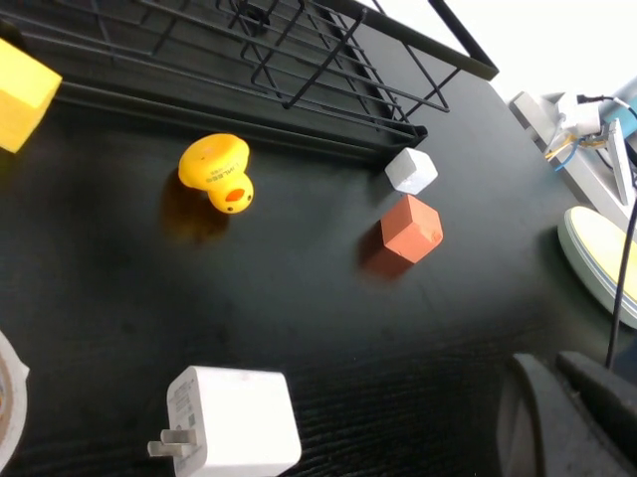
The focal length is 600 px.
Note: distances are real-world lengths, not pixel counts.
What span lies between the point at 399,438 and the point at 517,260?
355 mm

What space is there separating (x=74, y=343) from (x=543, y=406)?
239 mm

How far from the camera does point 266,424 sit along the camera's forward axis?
277 millimetres

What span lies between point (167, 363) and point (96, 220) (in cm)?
9.1

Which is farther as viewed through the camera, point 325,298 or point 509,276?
point 509,276

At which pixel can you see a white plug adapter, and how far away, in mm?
(231, 422), 266 mm

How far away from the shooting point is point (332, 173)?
1.739ft

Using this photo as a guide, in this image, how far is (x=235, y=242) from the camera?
39.1cm

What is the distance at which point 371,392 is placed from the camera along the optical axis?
383 mm

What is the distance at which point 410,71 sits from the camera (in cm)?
85.3

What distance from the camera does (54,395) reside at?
258 millimetres

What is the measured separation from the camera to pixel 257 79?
523mm

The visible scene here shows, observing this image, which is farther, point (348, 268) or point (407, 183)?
point (407, 183)

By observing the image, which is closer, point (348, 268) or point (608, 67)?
point (348, 268)

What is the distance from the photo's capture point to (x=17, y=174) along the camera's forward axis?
318mm

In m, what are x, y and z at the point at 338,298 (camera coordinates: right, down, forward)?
(0.017, 0.037, 0.423)

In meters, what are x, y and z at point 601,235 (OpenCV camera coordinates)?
(0.395, -0.016, 0.836)

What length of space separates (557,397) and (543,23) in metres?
1.304
